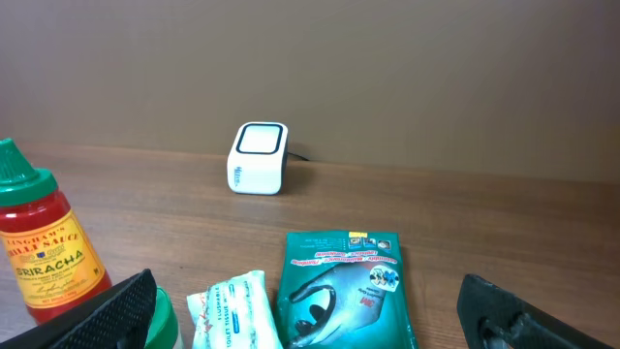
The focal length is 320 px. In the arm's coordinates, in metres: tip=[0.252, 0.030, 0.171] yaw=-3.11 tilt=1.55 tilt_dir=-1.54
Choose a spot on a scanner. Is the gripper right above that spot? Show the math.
Scanner: at (259, 157)
Going straight down, the gripper lands: below the picture
Offset right in the picture ~ -0.079 m
Offset up in the picture ~ 0.397 m
Picture right, in the arm's axes = (cos(yaw), sin(yaw)) = (cos(-3.11), sin(-3.11)) = (-1.000, -0.032)
Picture up, in the arm's axes = (-sin(yaw), cos(yaw)) = (0.032, -1.000)
Move = offset right * picture right + offset up * picture up = -0.079 * (-1.000, -0.032) + 0.397 * (0.032, -1.000) = (0.092, -0.394) m
New position = tip + move = (0.252, 0.030) + (0.092, -0.394) = (0.344, -0.364) m
Length of the move = sqrt(0.092**2 + (-0.394)**2) = 0.405 m
Lined up (within 0.02 m)? 0.405 >= 0.02, so no
